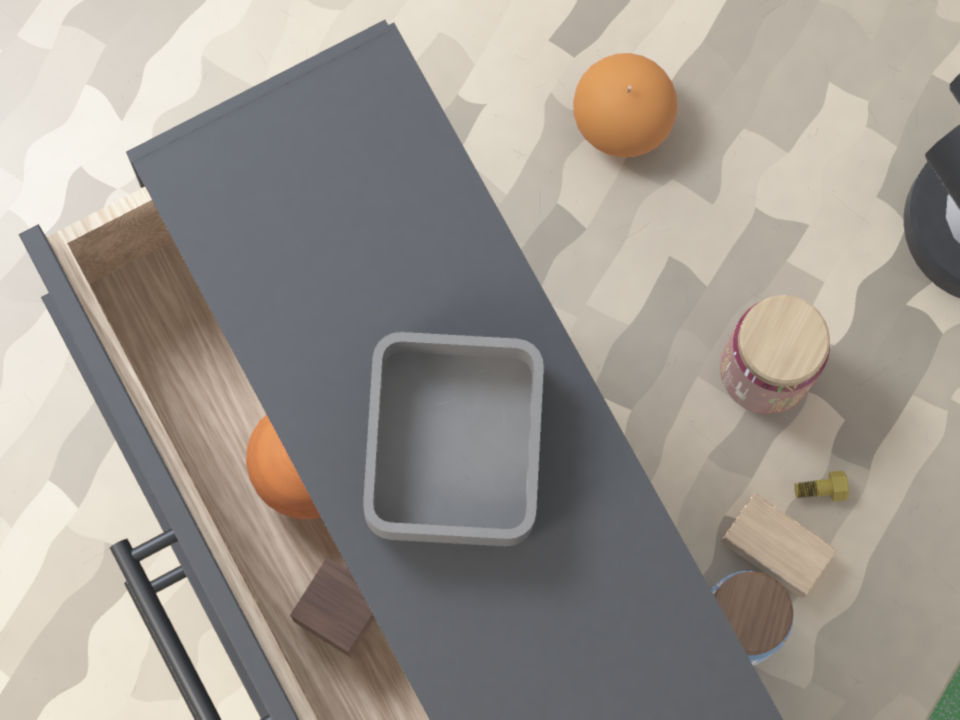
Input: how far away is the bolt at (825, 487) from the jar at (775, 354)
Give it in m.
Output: Best guess: 0.13 meters.
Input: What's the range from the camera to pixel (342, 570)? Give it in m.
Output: I'd estimate 1.45 meters.
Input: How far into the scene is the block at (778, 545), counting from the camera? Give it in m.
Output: 1.88 meters, roughly.
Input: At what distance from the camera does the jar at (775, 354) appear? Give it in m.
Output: About 1.82 meters from the camera.
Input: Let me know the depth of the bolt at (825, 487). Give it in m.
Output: Estimated at 1.90 meters.
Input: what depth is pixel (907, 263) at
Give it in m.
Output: Its depth is about 1.95 meters.
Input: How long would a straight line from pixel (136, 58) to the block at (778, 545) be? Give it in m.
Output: Straight line: 0.59 meters.
